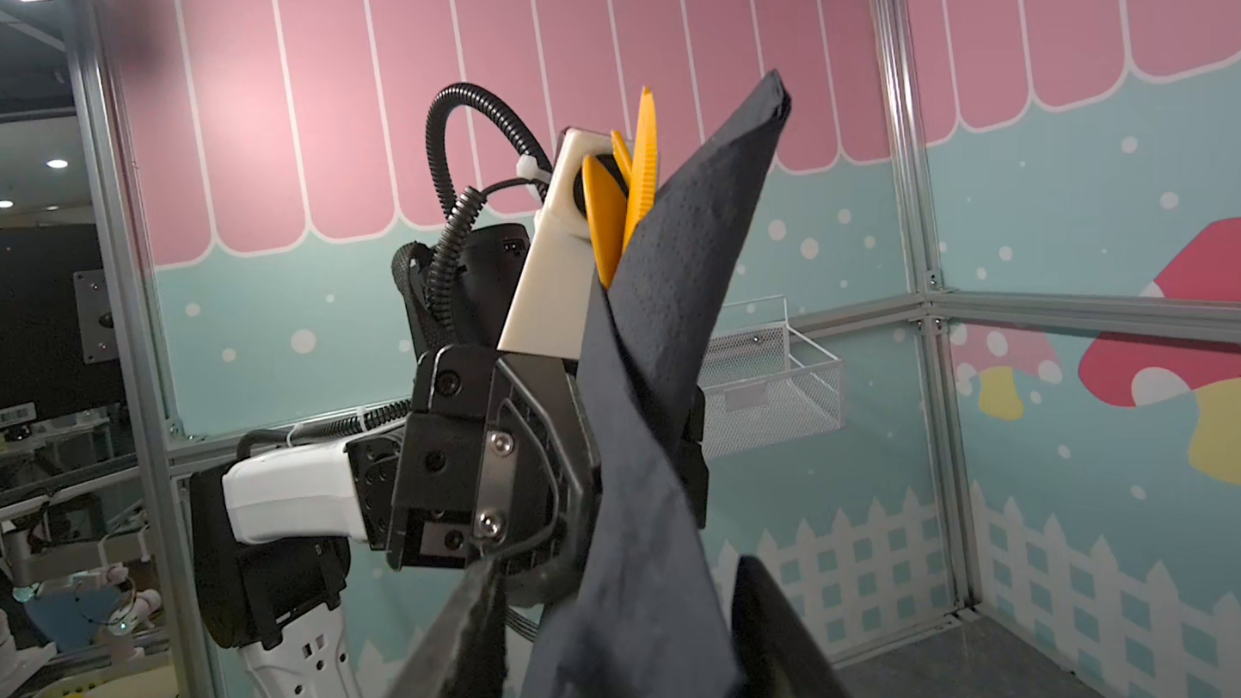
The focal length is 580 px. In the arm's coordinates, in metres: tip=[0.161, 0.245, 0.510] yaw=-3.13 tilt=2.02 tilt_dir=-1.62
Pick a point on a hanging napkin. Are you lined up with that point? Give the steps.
Hanging napkin: pixel (665, 402)
Going straight down, the gripper lands at: (616, 640)
Offset right in the image ≈ 0.014 m
Offset up in the image ≈ 0.011 m
Image right, in the arm's axes = (cos(yaw), sin(yaw)) = (cos(-3.13), sin(-3.13)) = (-1.000, -0.012)
Image up, in the arm's axes = (-sin(yaw), cos(yaw)) = (0.012, -1.000)
Move = offset right × image right + offset up × image up = 0.014 × (-1.000, -0.012) + 0.011 × (0.012, -1.000) = (-0.014, -0.011) m
New position = tip + move = (0.161, 0.245) + (-0.014, -0.011) = (0.147, 0.234) m
Length of the move = √((-0.014)² + (-0.011)²) = 0.018 m
Lined up (within 0.02 m)? 0.018 < 0.02, so yes
